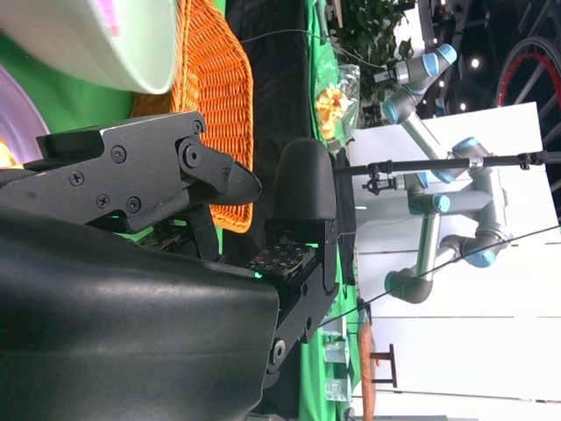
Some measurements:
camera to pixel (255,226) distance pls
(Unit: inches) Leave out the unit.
33.7
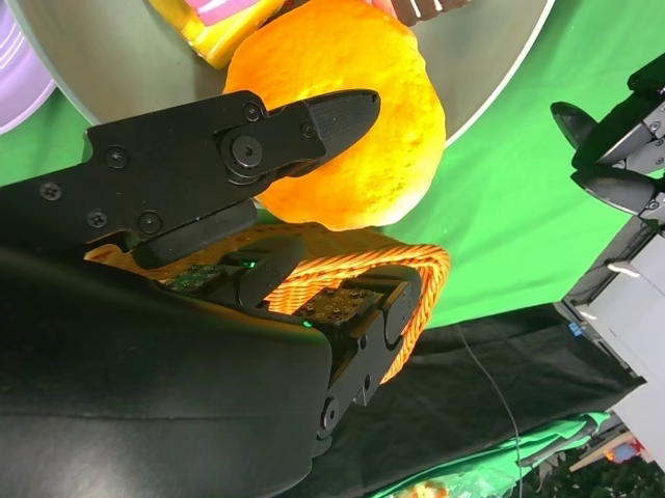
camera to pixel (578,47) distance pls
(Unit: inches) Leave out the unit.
12.2
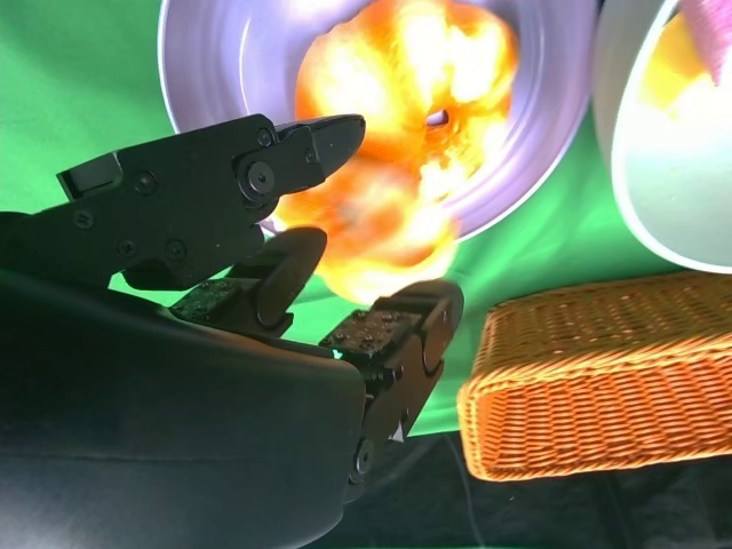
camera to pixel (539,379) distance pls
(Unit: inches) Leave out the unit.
11.0
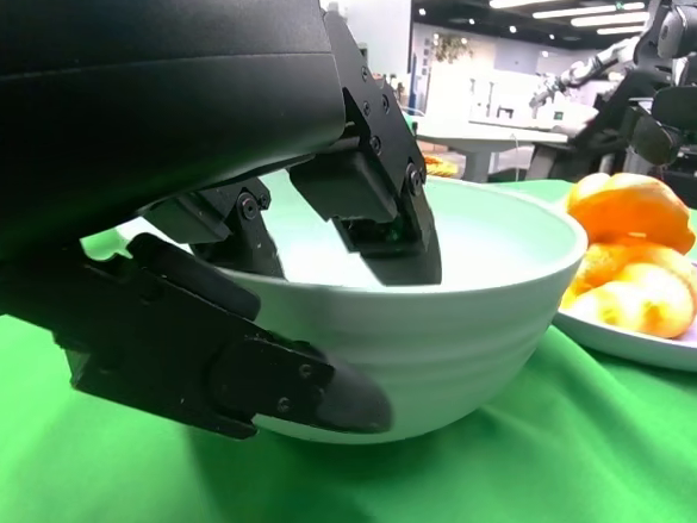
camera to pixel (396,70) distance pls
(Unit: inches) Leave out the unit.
56.3
